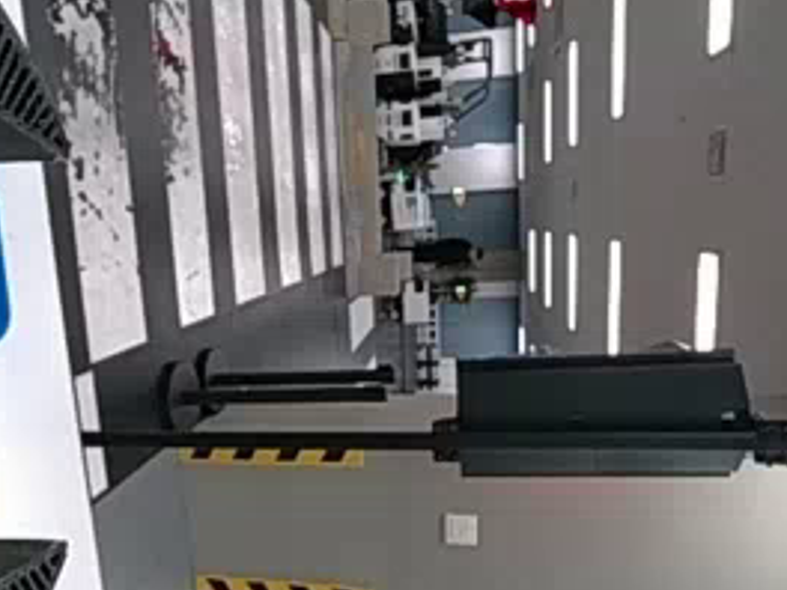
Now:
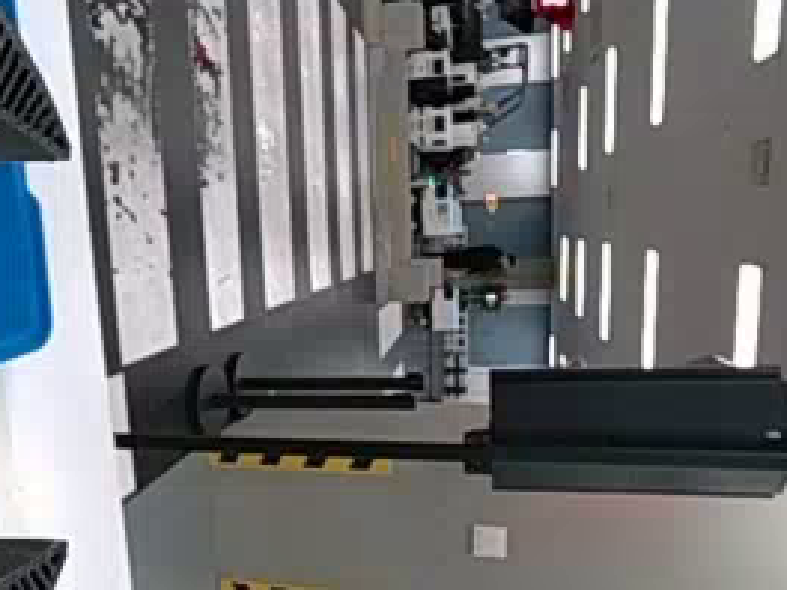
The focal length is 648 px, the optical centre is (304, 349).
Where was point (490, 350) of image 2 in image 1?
[461, 342]
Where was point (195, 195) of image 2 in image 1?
[161, 191]
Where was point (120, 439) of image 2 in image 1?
[89, 437]
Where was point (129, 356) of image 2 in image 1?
[98, 353]
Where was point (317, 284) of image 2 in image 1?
[287, 279]
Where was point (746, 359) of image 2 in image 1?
[705, 344]
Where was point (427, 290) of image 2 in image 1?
[398, 284]
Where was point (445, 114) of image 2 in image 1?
[412, 108]
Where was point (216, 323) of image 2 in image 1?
[185, 319]
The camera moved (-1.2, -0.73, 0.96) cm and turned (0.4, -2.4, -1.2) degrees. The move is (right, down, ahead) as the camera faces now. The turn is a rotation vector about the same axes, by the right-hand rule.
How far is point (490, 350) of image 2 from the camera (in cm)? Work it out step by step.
Same point in image 1: (461, 342)
Lens distortion: small
Corrected for the turn = (461, 342) rotated by (-0.4, 2.4, 1.2) degrees = (490, 350)
Shift in x = 490 - 490 = 0 px, too small to triangulate
Depth by eye: about 1257.7 cm
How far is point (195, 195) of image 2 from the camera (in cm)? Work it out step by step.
Same point in image 1: (161, 191)
Lens distortion: small
Corrected for the turn = (161, 191) rotated by (-0.4, 2.4, 1.2) degrees = (193, 194)
Shift in x = 193 - 195 = -2 px, too small to triangulate
Depth by eye: about 266.6 cm
